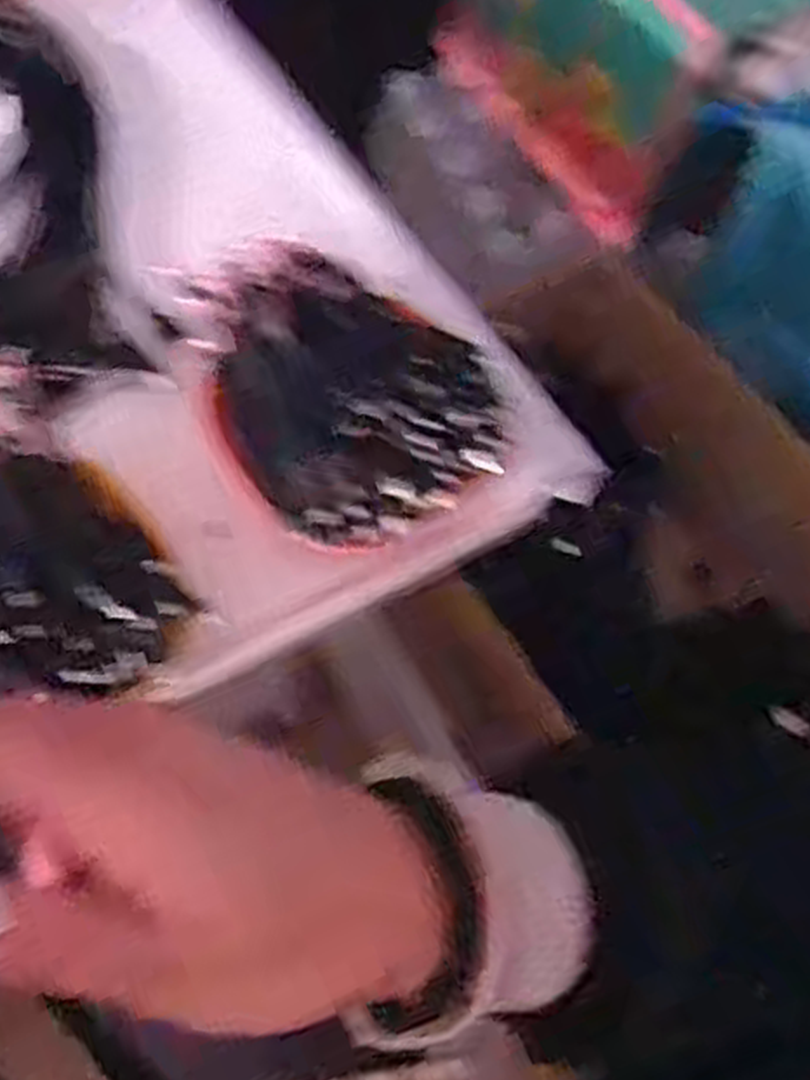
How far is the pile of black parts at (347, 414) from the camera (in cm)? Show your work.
Endpoints: (253, 247), (408, 530)
Physical size ≈ 16.4 cm
Size in the image = √((408 − 253)² + (530 − 247)²) = 323 px
Focal length ≈ 1070 px
Depth = focal length × physical size / size in the image = 1070 × 16.4 / 323 = 54.3 cm
